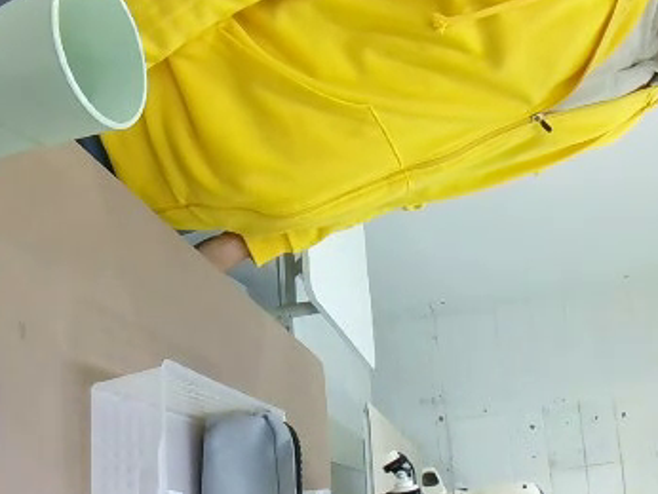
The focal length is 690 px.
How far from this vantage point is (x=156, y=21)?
61.7cm

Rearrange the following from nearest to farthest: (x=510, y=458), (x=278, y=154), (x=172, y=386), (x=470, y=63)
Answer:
(x=172, y=386) < (x=470, y=63) < (x=278, y=154) < (x=510, y=458)

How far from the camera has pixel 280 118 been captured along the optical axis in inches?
27.06

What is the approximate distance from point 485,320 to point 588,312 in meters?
0.524

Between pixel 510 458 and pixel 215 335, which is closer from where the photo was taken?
pixel 215 335

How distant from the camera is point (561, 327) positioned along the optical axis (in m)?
3.278

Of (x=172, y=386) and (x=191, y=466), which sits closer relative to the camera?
(x=172, y=386)

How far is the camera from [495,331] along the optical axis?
3.362 metres

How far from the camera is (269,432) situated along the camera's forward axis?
677mm

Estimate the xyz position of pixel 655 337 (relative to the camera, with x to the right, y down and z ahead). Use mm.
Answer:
(1614, 405, 3127)

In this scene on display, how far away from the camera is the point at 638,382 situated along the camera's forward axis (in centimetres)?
308.0

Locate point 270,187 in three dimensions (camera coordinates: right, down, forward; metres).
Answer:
(-0.062, -0.065, 0.738)

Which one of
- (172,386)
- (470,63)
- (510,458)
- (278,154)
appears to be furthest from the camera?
(510,458)

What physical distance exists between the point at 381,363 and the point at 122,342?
2.952m

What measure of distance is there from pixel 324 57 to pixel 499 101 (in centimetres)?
17.8

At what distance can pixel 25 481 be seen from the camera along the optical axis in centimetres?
42.2

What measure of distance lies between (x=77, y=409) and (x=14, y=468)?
0.296 ft

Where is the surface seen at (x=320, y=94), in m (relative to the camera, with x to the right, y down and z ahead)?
(-0.007, -0.150, 0.662)

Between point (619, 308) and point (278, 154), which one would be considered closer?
point (278, 154)

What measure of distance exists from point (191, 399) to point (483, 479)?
111.23 inches

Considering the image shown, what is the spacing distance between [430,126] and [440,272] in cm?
258.5

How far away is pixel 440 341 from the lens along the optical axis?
342.2 centimetres

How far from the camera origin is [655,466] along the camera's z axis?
2.913 metres
